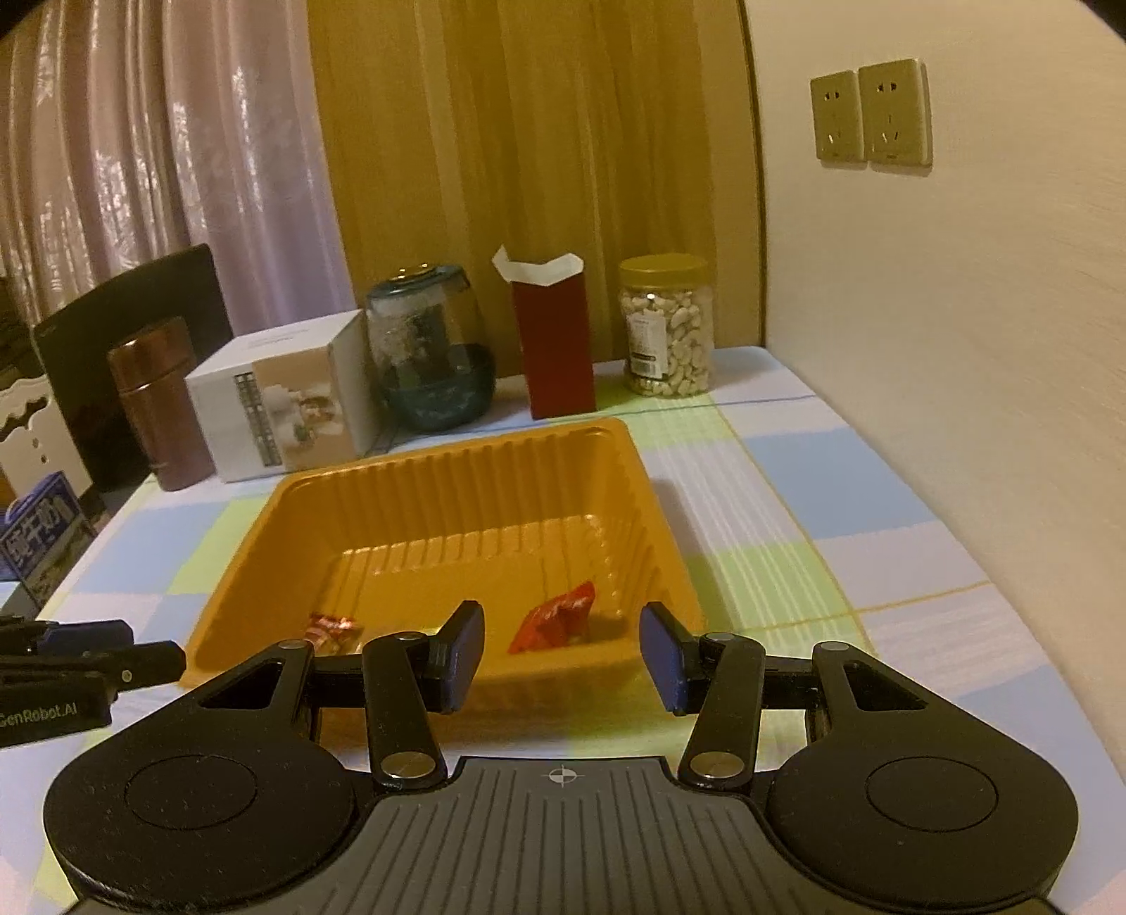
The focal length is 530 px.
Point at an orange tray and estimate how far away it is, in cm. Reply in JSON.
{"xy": [502, 522], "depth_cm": 39.3}
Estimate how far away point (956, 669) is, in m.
0.225
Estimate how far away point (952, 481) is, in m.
0.315
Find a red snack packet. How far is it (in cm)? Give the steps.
Position in the image: (557, 623)
Edges: (508, 651), (590, 608)
Size in the image = sqrt((590 - 508)^2 + (651 - 608)^2) = 93 px
Real size: about 4.9 cm
Distance from the camera = focal length * real size / size in the image = 530 * 4.9 / 93 = 27.9 cm
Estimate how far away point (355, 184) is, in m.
0.503
